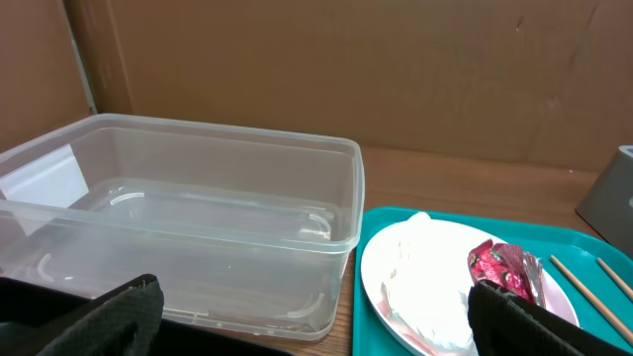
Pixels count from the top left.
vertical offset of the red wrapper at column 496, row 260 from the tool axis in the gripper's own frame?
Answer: 5.3 inches down
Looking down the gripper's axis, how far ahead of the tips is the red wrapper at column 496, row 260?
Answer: 6.8 inches
